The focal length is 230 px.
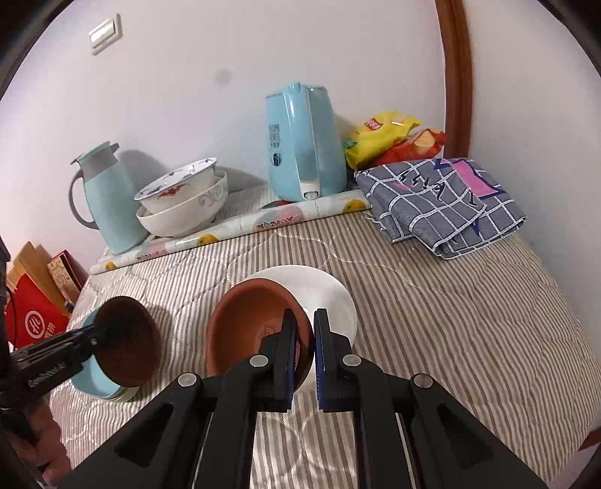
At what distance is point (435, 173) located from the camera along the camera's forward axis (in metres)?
0.32

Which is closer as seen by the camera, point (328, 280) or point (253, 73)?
point (328, 280)

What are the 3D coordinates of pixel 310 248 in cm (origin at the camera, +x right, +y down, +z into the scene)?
(0.8, -1.2, 32.7)

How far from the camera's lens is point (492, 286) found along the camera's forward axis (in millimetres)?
226

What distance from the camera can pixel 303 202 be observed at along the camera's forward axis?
0.36 meters

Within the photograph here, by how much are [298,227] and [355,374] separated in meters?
0.31

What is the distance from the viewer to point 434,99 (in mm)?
425

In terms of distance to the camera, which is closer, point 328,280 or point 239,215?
point 328,280

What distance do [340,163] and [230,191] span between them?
0.27 meters

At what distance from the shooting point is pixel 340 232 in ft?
1.12

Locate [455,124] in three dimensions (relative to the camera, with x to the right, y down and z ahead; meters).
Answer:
(0.399, -0.350, 0.441)

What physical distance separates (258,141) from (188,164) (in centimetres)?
16.7

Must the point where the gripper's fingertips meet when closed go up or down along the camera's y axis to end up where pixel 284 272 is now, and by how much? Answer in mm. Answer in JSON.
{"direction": "up", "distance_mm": 21}

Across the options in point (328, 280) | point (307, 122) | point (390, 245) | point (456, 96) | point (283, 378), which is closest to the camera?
point (283, 378)

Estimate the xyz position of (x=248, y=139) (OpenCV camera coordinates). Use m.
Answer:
(-0.123, -0.253, 0.443)

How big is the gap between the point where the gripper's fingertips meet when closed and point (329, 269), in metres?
0.17

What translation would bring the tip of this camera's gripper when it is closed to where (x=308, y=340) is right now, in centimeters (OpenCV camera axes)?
(0.1, 0.1, -3.0)

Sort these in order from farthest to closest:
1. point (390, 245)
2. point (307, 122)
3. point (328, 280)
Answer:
point (390, 245) → point (307, 122) → point (328, 280)

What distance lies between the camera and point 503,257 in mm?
256

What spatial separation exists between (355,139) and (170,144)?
0.40m

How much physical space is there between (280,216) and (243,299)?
9.75 inches

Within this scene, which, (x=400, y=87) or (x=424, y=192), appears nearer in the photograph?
(x=424, y=192)

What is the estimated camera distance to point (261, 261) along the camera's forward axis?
32.1 centimetres

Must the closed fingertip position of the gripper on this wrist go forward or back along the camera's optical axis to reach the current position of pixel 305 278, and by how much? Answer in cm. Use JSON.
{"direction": "forward", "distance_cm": 9.0}

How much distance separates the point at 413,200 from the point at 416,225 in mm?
50

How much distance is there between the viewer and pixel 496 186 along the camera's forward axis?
0.30 meters

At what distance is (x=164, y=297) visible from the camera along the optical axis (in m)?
0.30
